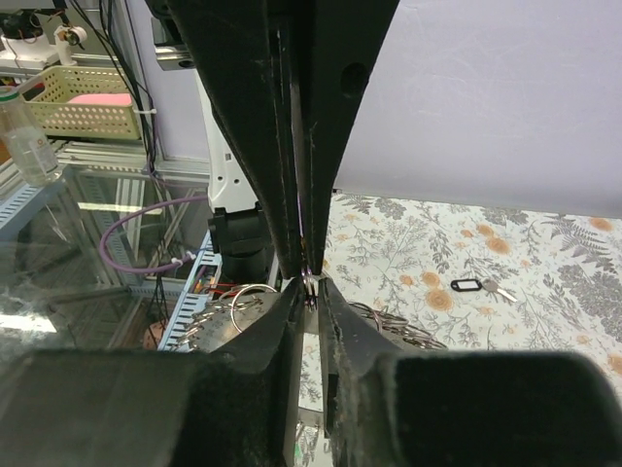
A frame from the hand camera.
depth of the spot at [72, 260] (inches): 23.3
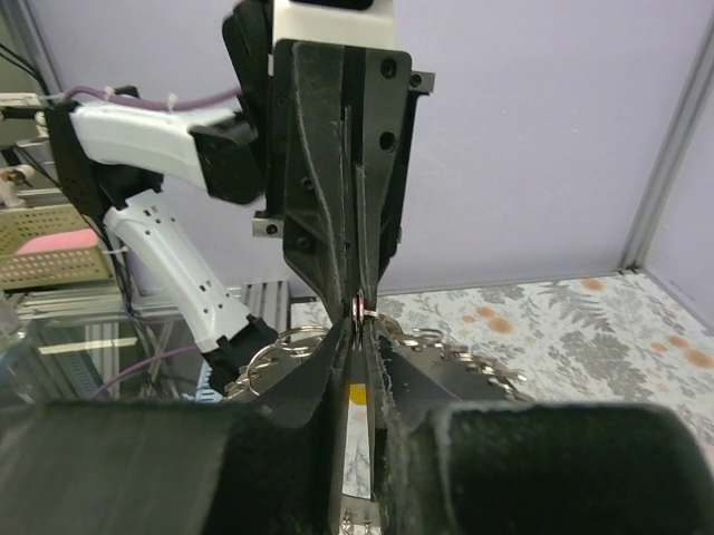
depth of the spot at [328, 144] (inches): 7.2
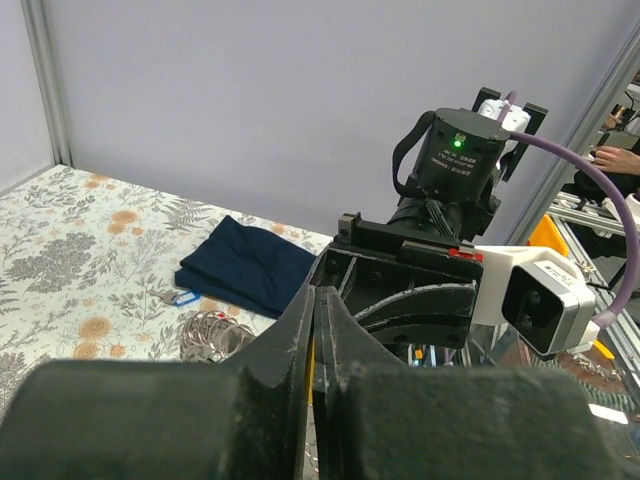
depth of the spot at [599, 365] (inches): 27.5
